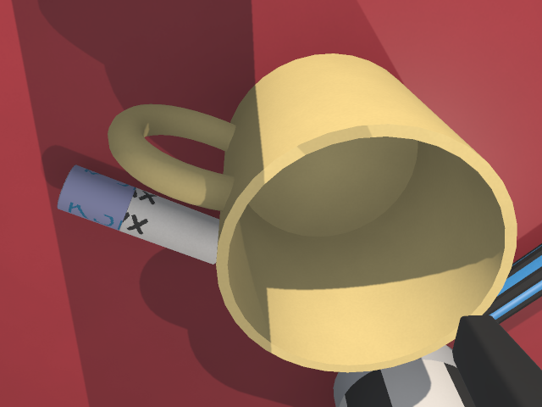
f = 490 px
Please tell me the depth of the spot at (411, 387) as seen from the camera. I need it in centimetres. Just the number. 21.9
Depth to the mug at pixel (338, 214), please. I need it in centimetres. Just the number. 20.5
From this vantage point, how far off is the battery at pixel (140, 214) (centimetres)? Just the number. 18.5
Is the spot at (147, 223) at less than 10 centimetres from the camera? No
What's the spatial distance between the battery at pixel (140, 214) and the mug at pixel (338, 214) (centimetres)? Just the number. 8.0
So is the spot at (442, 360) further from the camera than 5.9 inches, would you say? Yes
